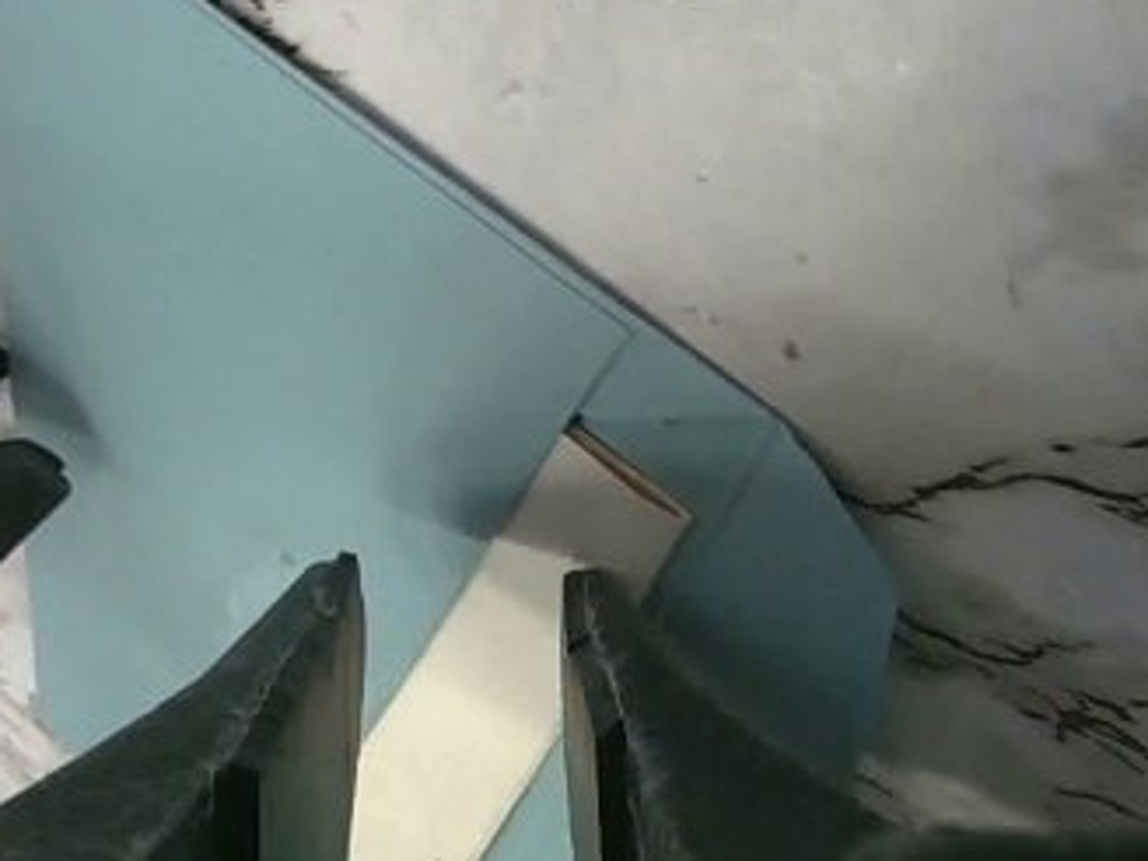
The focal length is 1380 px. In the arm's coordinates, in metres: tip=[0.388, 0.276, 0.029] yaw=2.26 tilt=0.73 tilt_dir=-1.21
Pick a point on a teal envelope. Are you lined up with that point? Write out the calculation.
Teal envelope: at (295, 355)
Going straight down, the gripper lands at: (518, 545)
Offset right in the picture ≈ -0.035 m
Offset up in the picture ≈ 0.012 m
Picture right, in the arm's axes = (cos(yaw), sin(yaw)) = (cos(2.26), sin(2.26)) = (-0.636, 0.772)
Picture up, in the arm's axes = (-sin(yaw), cos(yaw)) = (-0.772, -0.636)
Move = offset right * picture right + offset up * picture up = -0.035 * (-0.636, 0.772) + 0.012 * (-0.772, -0.636) = (0.013, -0.035) m
Goal = tip + move = (0.388, 0.276) + (0.013, -0.035) = (0.401, 0.241) m
Length of the move = sqrt(0.013^2 + (-0.035)^2) = 0.037 m
Lined up (within 0.02 m)? 0.037 >= 0.02, so no
